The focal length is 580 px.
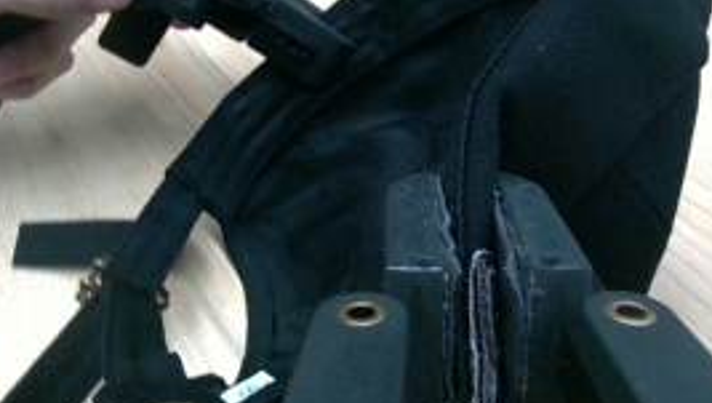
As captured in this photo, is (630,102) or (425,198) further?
(630,102)

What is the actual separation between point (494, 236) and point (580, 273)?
0.80 inches

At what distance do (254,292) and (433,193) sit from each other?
116mm

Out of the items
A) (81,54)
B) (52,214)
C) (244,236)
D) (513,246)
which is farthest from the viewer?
(81,54)

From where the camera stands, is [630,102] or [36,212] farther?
[36,212]

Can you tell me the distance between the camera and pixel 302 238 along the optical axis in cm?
20.9

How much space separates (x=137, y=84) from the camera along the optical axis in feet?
0.963

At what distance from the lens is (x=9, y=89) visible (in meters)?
0.215

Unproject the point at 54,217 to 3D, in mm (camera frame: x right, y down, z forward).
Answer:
(-118, 6, 239)

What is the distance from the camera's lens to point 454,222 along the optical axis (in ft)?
0.310

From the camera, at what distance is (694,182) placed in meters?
0.226

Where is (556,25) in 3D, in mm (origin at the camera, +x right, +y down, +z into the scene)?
(37, -33, 104)

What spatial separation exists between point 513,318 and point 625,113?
0.067m

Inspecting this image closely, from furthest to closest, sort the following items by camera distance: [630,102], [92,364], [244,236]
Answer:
[244,236]
[92,364]
[630,102]

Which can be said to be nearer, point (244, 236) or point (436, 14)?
point (436, 14)

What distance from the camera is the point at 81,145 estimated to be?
266 millimetres

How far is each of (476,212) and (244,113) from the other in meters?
0.140

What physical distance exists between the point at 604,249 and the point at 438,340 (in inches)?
3.15

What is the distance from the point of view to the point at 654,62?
0.121m

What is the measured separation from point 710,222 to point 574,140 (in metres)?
0.133

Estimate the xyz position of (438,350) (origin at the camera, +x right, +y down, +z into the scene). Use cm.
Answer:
(1.1, 2.0, 7.7)

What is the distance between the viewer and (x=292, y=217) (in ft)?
0.702

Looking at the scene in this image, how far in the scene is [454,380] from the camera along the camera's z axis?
8.2 cm
